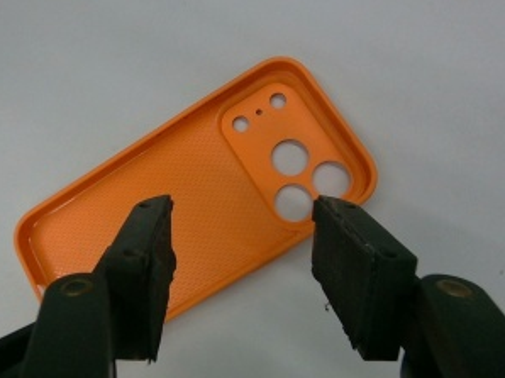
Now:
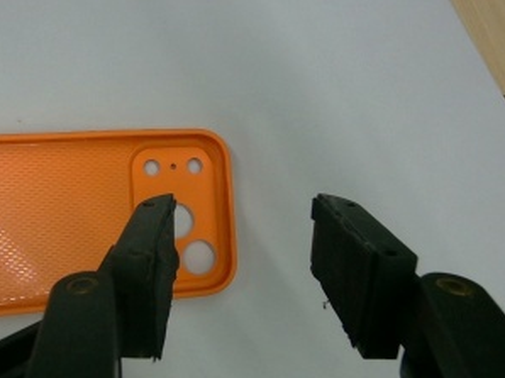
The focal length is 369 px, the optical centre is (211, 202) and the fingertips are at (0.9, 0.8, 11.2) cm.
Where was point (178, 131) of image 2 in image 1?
[246, 74]
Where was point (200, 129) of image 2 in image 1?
[265, 61]
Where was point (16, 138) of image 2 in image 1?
[122, 155]
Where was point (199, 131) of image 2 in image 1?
[264, 63]
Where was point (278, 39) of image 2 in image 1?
out of view
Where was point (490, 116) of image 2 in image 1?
out of view
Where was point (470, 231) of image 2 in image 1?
out of view
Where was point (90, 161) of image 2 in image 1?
[187, 146]
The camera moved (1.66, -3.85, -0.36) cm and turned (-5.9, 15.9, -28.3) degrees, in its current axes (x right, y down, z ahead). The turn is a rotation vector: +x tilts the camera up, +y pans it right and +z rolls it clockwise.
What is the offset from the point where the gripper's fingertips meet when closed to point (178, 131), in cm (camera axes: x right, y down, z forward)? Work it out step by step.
Match in image 1: (246, 74)
Lens distortion: small
With the camera's turn undone = (246, 74) rotated by (5.9, -15.9, 28.3) degrees = (214, 41)
Disparity in y = 41 - 131 = -90 px
Pixels from centre = 41 - 202 = -161 px
Depth = (focal length × move down - pixels from centre × move ahead) / disparity = (369 × (-3.85) - (-161) × (-0.36)) / (-90) = (-1420.65 - 57.96) / (-90) = -1478.61 / (-90) = 16.4 cm
Right of the camera = (x - centre x) × depth / focal length = (178 - 211) × 16.4 / 369 = -1.5 cm
Down from the camera = (y - centre y) × depth / focal length = (131 - 202) × 16.4 / 369 = -3.2 cm
From the fingertips = (right, down, depth) - fingertips = (-1.5, -3.2, 16.4) - (0.9, 0.8, 11.2) = (-2.4, -4.0, 5.2) cm
Between the fingers? no
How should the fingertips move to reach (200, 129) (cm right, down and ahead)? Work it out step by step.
Match in image 1: (265, 61)
Lens distortion: small
With the camera's turn undone = (265, 61) rotated by (5.9, -15.9, 28.3) degrees = (237, 40)
Disparity in y = 40 - 129 = -89 px
Pixels from centre = 40 - 202 = -162 px
Depth = (focal length × move down - pixels from centre × move ahead) / disparity = (369 × (-3.85) - (-162) × (-0.36)) / (-89) = (-1420.65 - 58.32) / (-89) = -1478.97 / (-89) = 16.6 cm
Right of the camera = (x - centre x) × depth / focal length = (200 - 211) × 16.6 / 369 = -0.5 cm
Down from the camera = (y - centre y) × depth / focal length = (129 - 202) × 16.6 / 369 = -3.3 cm
From the fingertips = (right, down, depth) - fingertips = (-0.5, -3.3, 16.6) - (0.9, 0.8, 11.2) = (-1.4, -4.1, 5.4) cm
Between the fingers? no
